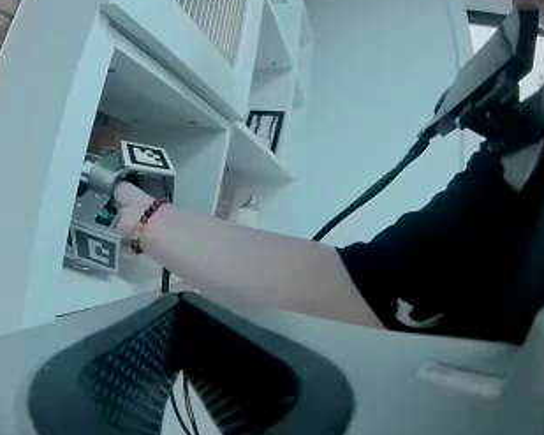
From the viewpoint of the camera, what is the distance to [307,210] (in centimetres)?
124.4

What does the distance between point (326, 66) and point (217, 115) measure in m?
1.170

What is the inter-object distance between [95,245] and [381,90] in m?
1.419

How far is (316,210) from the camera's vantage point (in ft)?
4.087

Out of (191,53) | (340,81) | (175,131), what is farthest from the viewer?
(340,81)

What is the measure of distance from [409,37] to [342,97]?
1.780 feet

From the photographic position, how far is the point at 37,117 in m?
0.150

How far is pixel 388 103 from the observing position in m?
1.254

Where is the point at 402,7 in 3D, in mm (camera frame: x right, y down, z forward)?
(835, -1103, 1261)

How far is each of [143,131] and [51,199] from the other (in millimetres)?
360

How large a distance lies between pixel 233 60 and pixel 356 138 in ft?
3.310

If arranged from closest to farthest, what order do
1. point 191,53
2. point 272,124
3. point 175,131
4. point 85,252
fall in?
point 85,252 < point 191,53 < point 175,131 < point 272,124

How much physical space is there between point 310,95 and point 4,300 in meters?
1.409

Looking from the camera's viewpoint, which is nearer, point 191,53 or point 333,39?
point 191,53

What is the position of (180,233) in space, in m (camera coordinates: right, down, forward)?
(-0.088, 0.018, 0.253)

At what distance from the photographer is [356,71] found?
127.8 cm

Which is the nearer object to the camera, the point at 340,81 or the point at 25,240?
the point at 25,240

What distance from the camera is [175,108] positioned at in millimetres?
330

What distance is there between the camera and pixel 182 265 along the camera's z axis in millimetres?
252

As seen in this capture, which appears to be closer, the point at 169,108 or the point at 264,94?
the point at 169,108

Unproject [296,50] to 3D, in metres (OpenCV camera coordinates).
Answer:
(0.114, -0.545, 0.808)

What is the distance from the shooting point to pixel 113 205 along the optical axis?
0.801 feet

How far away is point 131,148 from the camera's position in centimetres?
28.1
